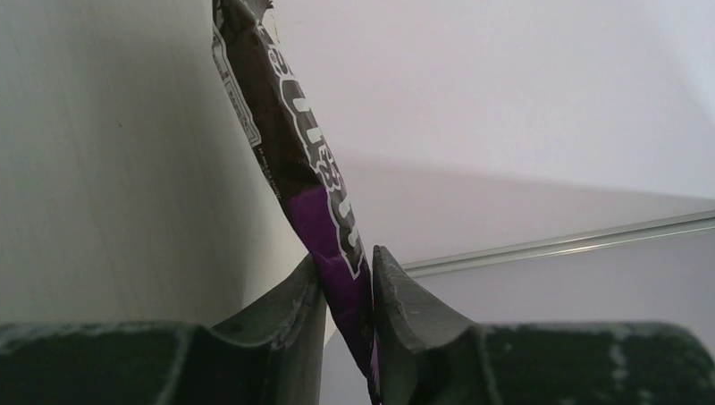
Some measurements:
So how far away from us is the spot at [662, 182] in this picture?
[A] 39 inches
[B] 66 inches
[C] 23 inches
C
Please report the distance between the lens and the spot at [343, 106].
[A] 13 inches
[B] 28 inches
[C] 61 inches
A
i need the depth for the spot at [357, 202]
[A] 20 inches
[B] 10 inches
A
Along the viewing direction, how far away is the spot at [165, 18]?
[A] 5 inches
[B] 3 inches
A
I'm wondering how far the spot at [343, 106] is from the spot at [165, 18].
[A] 4 inches
[B] 8 inches
[C] 2 inches
[D] 1 inch
B
Which of these is closer to the viewer: the spot at [609, 368] or the spot at [449, 270]?
[A] the spot at [449, 270]
[B] the spot at [609, 368]
B
